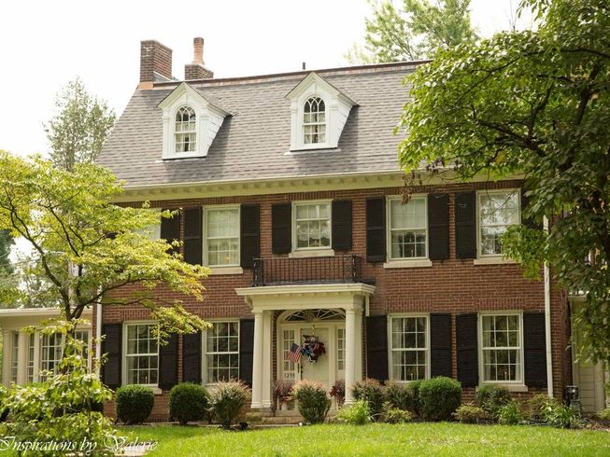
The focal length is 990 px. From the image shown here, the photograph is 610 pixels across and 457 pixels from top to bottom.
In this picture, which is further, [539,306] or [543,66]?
[539,306]

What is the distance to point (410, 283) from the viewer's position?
23588 millimetres

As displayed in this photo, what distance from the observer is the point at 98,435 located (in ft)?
42.3

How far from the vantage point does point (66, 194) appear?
20325mm

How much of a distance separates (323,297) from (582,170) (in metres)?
10.4

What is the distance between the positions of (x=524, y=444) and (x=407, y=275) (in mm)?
7649

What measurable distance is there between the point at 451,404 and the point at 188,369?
672cm

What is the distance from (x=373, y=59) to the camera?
38915 mm

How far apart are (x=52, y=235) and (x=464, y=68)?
33.2 feet

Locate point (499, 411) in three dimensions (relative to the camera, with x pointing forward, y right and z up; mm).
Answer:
(21370, 4183, -3951)

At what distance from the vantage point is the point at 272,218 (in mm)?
24649

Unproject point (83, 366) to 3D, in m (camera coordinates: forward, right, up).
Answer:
(12.95, -2.88, -1.80)

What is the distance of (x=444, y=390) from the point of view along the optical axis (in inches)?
863

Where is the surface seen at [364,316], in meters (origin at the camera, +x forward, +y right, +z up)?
(23.71, 1.43, -2.11)

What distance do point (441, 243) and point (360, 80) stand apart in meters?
5.90

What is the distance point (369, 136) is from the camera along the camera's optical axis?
2499cm

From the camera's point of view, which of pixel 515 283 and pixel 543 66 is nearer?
pixel 543 66

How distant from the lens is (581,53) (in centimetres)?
1422

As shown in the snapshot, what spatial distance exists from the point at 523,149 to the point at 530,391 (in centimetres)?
775

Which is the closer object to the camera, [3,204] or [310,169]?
[3,204]

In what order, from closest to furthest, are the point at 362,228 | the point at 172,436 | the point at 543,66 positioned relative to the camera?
the point at 543,66 < the point at 172,436 < the point at 362,228

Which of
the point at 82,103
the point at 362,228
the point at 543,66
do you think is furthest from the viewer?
the point at 82,103

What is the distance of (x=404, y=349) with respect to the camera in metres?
23.5
